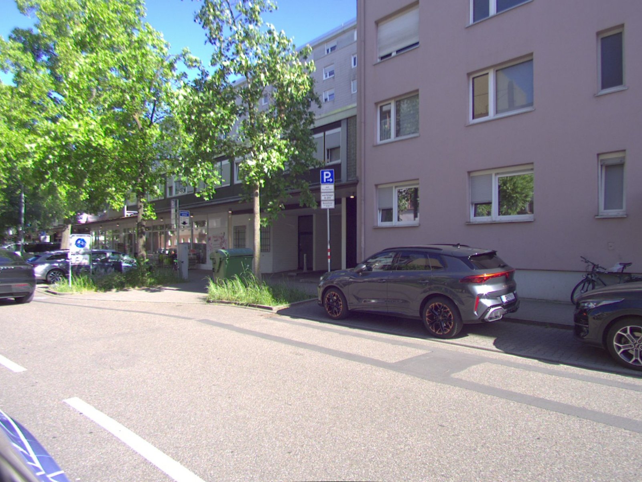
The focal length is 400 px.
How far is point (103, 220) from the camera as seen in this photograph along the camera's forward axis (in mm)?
34090

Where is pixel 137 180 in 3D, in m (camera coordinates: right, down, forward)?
(-8.18, -2.61, 18.32)

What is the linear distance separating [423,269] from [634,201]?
4.85m

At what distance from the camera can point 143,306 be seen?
39.1 ft

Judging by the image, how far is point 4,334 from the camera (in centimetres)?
768

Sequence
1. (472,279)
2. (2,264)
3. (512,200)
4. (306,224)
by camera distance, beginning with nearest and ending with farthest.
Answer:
(472,279), (2,264), (512,200), (306,224)

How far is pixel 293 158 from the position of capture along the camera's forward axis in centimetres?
1392

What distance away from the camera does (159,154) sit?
15.2m

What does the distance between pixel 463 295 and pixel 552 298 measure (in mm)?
4462

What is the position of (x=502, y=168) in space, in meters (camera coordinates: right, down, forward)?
(4.93, -1.91, 10.59)

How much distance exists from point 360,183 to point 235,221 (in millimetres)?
11568

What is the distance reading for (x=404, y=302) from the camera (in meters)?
7.48

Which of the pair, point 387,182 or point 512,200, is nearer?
point 387,182

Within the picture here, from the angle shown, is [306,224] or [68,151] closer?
[68,151]

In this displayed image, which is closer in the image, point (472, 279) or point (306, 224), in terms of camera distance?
point (472, 279)

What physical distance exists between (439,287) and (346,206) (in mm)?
10681

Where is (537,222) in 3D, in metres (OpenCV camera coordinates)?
(5.41, -0.45, 9.76)

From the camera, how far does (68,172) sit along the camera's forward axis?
14.7 m

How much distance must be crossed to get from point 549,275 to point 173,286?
14173 millimetres

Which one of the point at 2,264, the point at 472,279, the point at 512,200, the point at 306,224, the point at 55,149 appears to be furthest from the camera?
the point at 306,224

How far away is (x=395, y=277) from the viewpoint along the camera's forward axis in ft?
25.1

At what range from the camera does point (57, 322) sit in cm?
907

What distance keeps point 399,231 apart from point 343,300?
4.87m
